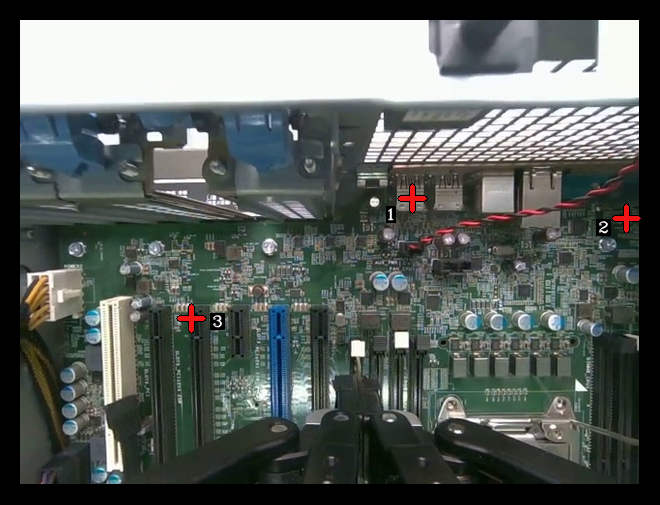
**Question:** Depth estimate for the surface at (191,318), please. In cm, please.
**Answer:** It's roughly 19.2cm from the lens.

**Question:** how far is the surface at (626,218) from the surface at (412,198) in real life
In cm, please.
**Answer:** About 11.5cm, straight-line.

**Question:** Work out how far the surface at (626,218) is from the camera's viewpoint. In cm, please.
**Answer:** Depth: 19.4cm.

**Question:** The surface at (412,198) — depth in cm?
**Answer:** That's 17.9cm.

